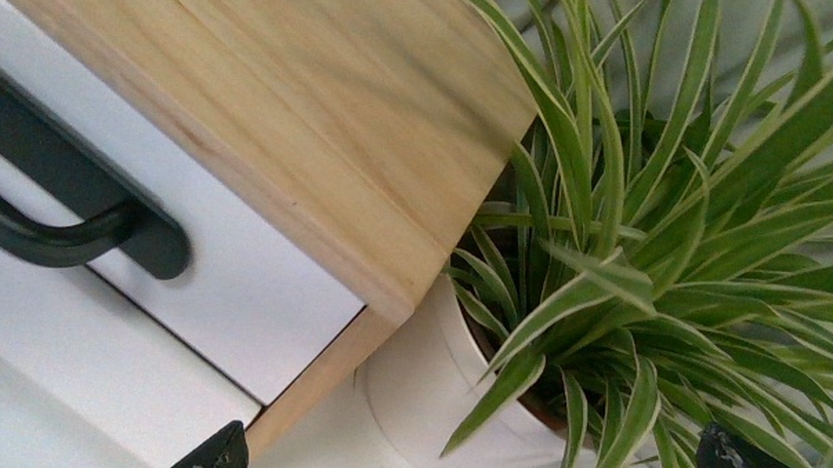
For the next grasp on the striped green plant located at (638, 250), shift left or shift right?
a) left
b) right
b) right
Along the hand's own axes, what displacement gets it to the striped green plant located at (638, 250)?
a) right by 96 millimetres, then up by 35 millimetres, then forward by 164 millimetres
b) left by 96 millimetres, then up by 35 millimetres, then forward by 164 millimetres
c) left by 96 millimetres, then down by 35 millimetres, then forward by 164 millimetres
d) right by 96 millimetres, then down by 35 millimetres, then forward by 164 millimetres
d) right by 96 millimetres, then down by 35 millimetres, then forward by 164 millimetres
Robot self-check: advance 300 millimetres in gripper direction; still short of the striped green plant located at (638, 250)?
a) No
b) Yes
a) No
